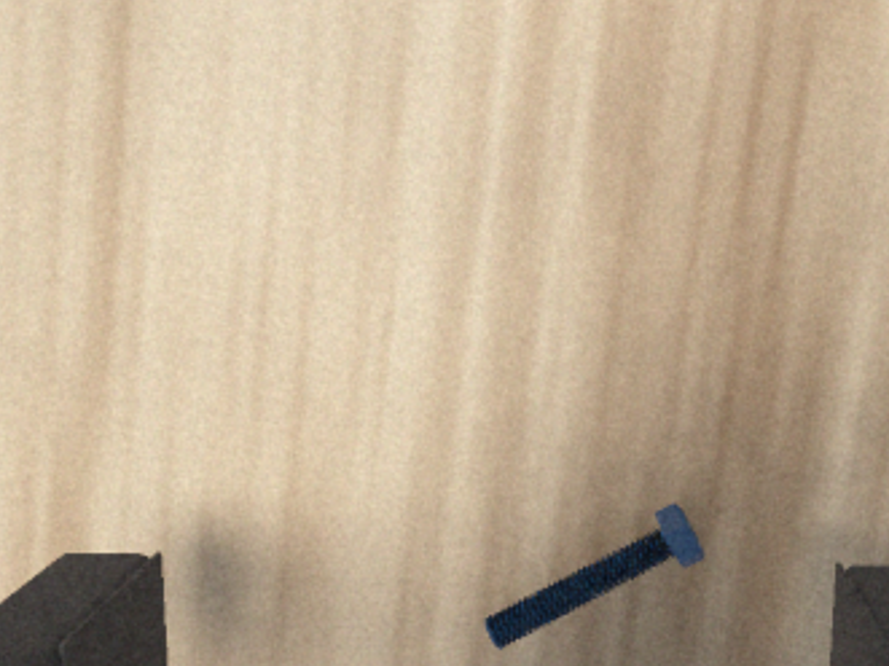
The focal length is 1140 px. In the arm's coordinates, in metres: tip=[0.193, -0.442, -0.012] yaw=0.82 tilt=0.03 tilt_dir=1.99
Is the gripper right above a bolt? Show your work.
Bolt: at (600, 578)
Going straight down, the gripper lands at: (512, 549)
Error right in the image ≈ 0.013 m
Error up in the image ≈ -0.002 m
Image right, in the arm's axes = (cos(yaw), sin(yaw)) = (cos(0.82), sin(0.82)) = (0.682, 0.731)
Image up, in the arm's axes = (-sin(yaw), cos(yaw)) = (-0.731, 0.682)
Move = error right · image right + error up · image up = 0.013 · (0.682, 0.731) + (-0.002) · (-0.731, 0.682) = (0.010, 0.008) m
Target = tip + move = (0.193, -0.442) + (0.010, 0.008) = (0.203, -0.434) m
Distance to move = √(0.010² + 0.008²) = 0.013 m
Lined up (within 0.02 m)? 0.013 < 0.02, so yes
